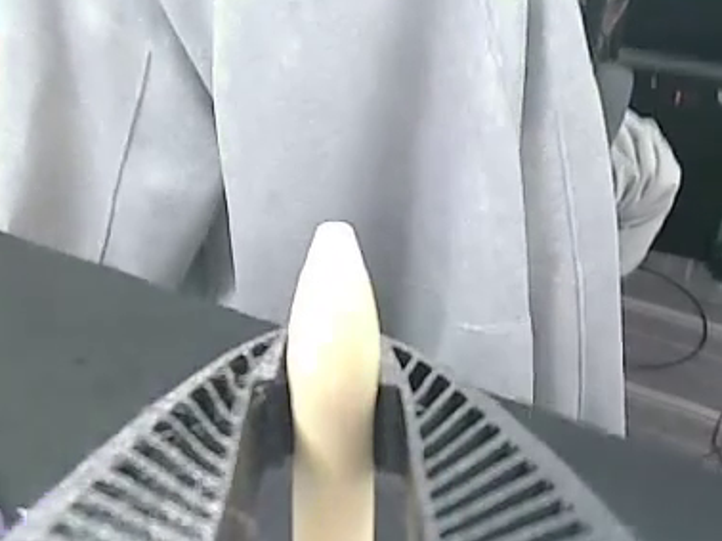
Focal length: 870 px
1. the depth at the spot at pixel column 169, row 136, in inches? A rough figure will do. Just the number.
32
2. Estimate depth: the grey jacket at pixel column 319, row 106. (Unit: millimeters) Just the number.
695
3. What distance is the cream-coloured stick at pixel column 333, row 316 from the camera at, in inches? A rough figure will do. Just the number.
5
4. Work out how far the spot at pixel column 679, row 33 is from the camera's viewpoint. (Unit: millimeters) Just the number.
1482
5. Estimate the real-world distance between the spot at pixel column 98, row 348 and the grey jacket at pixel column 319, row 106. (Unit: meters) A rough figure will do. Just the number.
0.26
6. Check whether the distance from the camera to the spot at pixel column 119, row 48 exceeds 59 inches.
No.
